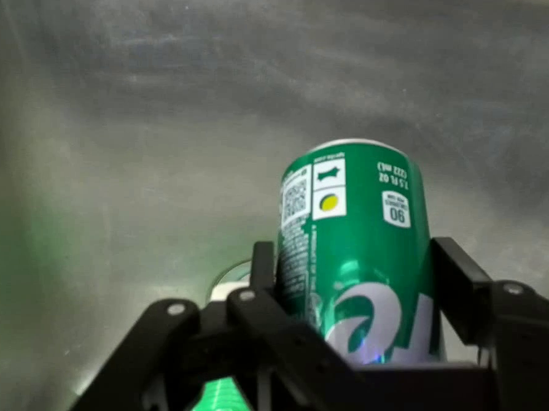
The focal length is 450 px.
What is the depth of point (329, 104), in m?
0.24
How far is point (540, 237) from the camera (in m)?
0.28
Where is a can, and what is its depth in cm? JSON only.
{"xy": [355, 224], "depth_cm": 14.1}
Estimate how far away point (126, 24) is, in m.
0.22
